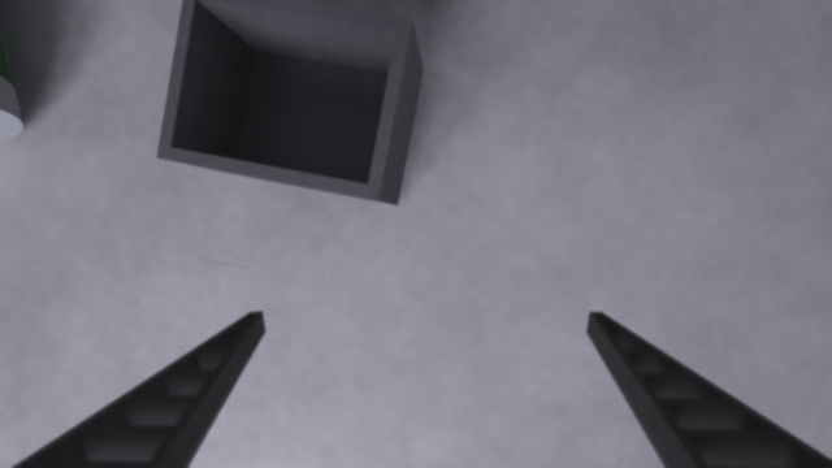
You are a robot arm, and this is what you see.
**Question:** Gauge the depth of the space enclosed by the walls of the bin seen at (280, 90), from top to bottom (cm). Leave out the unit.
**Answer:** 4.2

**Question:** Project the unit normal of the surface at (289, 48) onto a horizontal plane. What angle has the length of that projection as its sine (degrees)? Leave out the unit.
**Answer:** 90

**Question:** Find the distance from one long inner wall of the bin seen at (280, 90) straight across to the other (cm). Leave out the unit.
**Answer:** 4.9

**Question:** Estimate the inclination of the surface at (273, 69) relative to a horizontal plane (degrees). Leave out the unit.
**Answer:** 0

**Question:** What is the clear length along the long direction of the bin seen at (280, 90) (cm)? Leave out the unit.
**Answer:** 6.7

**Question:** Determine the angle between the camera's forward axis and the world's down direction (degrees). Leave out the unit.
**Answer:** 5

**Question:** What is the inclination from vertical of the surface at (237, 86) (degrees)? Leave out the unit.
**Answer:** 0

